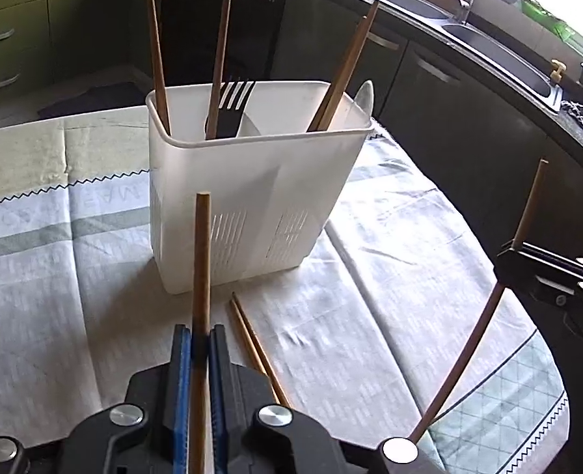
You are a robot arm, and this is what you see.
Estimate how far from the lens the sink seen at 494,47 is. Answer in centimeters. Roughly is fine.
~108 centimeters
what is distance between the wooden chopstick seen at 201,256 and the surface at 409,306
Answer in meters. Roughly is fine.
~0.29 meters
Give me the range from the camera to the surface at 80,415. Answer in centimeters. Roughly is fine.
~23 centimeters
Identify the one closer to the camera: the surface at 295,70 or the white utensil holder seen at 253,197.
The white utensil holder seen at 253,197
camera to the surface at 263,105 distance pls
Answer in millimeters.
~275 millimeters
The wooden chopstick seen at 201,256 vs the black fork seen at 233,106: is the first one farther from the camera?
No
